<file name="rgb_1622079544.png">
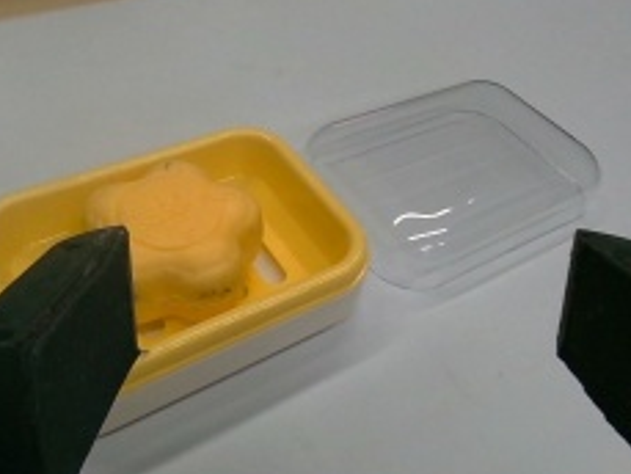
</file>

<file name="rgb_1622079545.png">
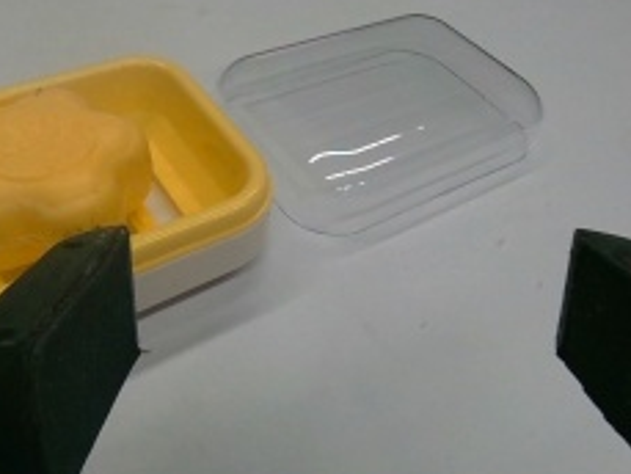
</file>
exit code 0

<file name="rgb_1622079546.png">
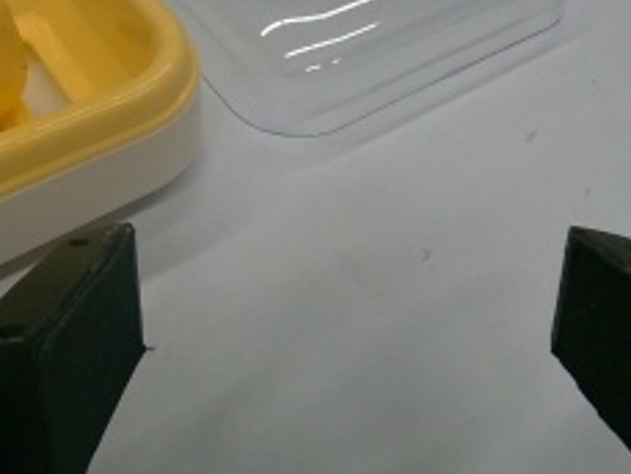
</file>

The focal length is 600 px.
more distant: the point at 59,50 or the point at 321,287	The point at 59,50.
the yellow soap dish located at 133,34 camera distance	13.7 centimeters.
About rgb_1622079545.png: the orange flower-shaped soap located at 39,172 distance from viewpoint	16.6 centimeters.
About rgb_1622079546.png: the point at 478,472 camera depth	11.8 centimeters.
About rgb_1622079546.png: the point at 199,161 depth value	15.5 centimeters.
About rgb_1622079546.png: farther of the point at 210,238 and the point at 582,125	The point at 582,125.
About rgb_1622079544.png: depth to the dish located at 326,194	23.6 centimeters.
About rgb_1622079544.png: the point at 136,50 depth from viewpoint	35.6 centimeters.
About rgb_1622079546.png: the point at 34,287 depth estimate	7.3 centimeters.
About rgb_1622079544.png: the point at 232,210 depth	21.0 centimeters.
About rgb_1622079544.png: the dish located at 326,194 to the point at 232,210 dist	4.3 centimeters.
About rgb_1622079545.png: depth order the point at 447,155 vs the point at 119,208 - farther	The point at 447,155.
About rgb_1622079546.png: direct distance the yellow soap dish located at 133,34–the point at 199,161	3.5 centimeters.
